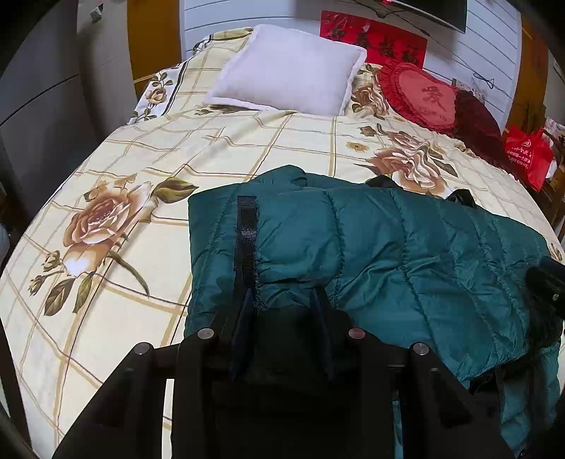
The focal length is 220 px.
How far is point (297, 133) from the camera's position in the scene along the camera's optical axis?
0.393 m

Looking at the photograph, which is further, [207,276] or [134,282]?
[134,282]

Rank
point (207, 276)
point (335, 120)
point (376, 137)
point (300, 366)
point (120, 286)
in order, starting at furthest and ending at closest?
point (335, 120) > point (376, 137) > point (120, 286) > point (207, 276) > point (300, 366)

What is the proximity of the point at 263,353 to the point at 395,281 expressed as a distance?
8.6 centimetres

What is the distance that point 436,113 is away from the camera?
625 mm

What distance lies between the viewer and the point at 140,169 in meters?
0.302

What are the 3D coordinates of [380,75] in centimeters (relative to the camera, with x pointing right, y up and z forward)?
(41.0, 68.0, 65.5)

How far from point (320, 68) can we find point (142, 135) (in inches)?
19.85

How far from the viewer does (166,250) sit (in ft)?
0.660

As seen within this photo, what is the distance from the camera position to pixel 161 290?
17.2 cm

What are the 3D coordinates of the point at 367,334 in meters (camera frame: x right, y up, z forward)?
(0.033, -0.038, 0.074)

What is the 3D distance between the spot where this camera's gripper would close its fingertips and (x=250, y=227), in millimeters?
44

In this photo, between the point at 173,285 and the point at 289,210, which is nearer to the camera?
the point at 289,210

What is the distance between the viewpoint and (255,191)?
6.33 inches

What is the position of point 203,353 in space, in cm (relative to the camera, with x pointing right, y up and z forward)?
(-2.7, -4.0, 6.4)

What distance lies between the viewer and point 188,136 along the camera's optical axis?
387 mm

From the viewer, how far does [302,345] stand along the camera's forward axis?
10.1cm

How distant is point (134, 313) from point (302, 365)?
155 mm

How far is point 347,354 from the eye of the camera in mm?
69

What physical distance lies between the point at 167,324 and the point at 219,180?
199 millimetres

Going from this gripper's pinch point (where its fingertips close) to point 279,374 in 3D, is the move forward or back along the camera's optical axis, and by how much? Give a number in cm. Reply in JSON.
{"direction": "back", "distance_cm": 4.0}

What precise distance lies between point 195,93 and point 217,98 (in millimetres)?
154

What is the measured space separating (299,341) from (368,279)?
53 mm

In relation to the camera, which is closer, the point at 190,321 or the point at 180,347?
the point at 180,347

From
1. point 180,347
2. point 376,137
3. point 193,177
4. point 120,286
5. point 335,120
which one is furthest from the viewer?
point 335,120

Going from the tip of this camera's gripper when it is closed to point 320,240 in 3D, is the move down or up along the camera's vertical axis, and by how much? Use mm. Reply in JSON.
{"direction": "up", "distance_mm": 33}

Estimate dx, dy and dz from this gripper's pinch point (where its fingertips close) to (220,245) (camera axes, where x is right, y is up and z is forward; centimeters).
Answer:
(-3.9, 2.9, 0.3)
